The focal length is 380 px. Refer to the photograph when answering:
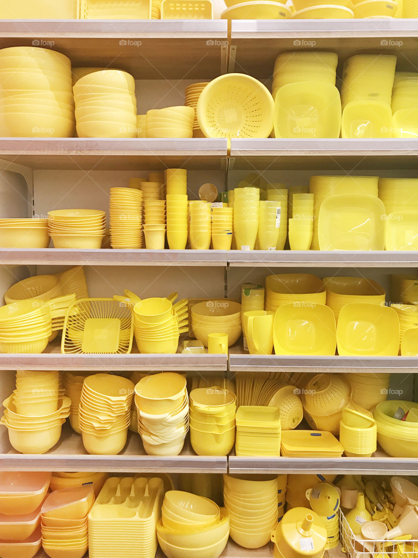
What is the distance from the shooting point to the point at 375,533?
175 centimetres

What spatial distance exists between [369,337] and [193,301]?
92 centimetres

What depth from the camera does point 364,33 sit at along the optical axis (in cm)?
160

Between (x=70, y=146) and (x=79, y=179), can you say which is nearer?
(x=70, y=146)

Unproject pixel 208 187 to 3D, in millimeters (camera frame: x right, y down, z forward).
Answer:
(-1, -487, 2018)

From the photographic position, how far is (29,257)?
1692 mm

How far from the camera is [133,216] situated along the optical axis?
1.77m

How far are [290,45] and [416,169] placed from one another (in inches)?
38.6

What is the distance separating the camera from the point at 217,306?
6.73 ft

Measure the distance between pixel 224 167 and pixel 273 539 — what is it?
182cm

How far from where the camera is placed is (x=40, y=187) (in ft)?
6.97

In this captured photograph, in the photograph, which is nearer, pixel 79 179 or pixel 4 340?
pixel 4 340

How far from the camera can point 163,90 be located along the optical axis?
2084mm

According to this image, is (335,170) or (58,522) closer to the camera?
(58,522)

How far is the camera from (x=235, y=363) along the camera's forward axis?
5.60ft

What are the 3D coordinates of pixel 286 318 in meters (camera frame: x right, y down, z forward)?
(0.39, 0.20, 1.91)

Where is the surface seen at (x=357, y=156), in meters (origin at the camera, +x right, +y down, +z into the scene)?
(0.70, -0.58, 1.79)

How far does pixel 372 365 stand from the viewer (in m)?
1.70

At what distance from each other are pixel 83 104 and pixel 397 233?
1.59 m

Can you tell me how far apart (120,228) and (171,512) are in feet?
4.32

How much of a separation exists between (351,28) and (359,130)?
16.9 inches
